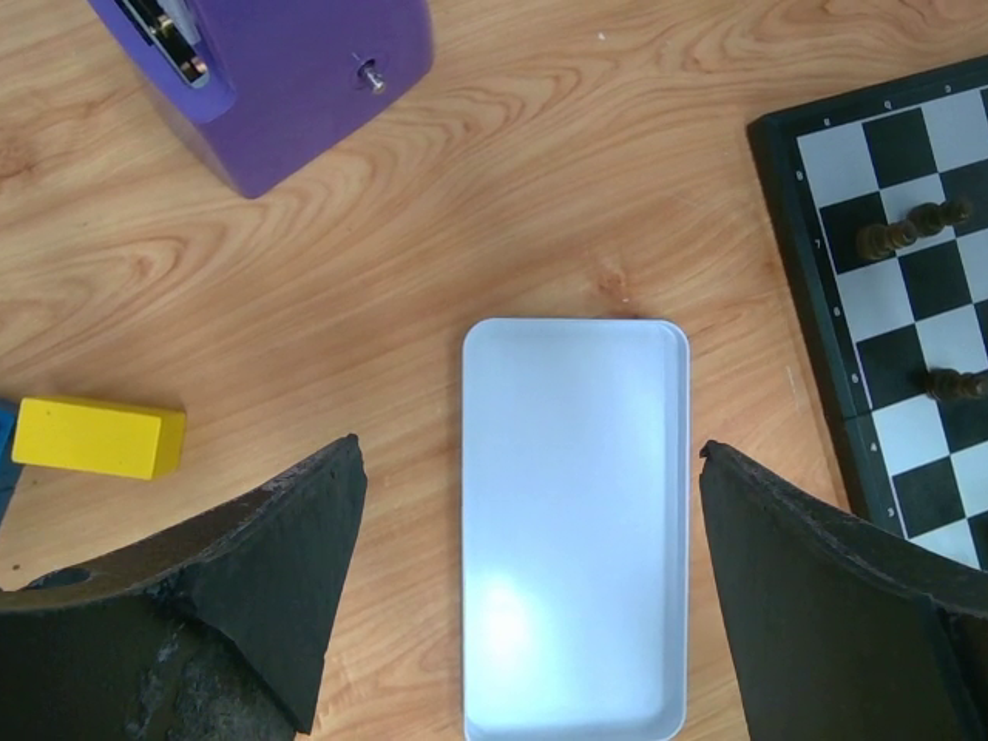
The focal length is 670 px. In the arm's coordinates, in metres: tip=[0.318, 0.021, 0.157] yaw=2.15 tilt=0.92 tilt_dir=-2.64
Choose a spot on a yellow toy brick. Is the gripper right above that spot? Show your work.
Yellow toy brick: at (77, 433)
Where the gripper would land: (497, 422)
Offset right in the picture ≈ -0.159 m
Offset up in the picture ≈ -0.004 m
Picture right, in the arm's axes = (cos(yaw), sin(yaw)) = (cos(2.15), sin(2.15)) = (-0.547, 0.837)
Picture up, in the arm's axes = (-sin(yaw), cos(yaw)) = (-0.837, -0.547)
Move = offset right · picture right + offset up · picture up = -0.159 · (-0.547, 0.837) + (-0.004) · (-0.837, -0.547) = (0.090, -0.131) m
Goal = tip + move = (0.318, 0.021) + (0.090, -0.131) = (0.408, -0.110) m
Length of the move = √(0.090² + (-0.131)²) = 0.159 m
Lined up (within 0.02 m)? 0.159 ≥ 0.02, so no
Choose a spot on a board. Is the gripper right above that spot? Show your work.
Board: at (956, 131)
Where the gripper would land: (497, 422)
Offset right in the picture ≈ 0.211 m
Offset up in the picture ≈ 0.137 m
Picture right, in the arm's axes = (cos(yaw), sin(yaw)) = (cos(2.15), sin(2.15)) = (-0.547, 0.837)
Picture up, in the arm's axes = (-sin(yaw), cos(yaw)) = (-0.837, -0.547)
Move = offset right · picture right + offset up · picture up = 0.211 · (-0.547, 0.837) + 0.137 · (-0.837, -0.547) = (-0.230, 0.102) m
Goal = tip + move = (0.318, 0.021) + (-0.230, 0.102) = (0.088, 0.123) m
Length of the move = √((-0.230)² + 0.102²) = 0.252 m
Lined up (within 0.02 m)? 0.252 ≥ 0.02, so no
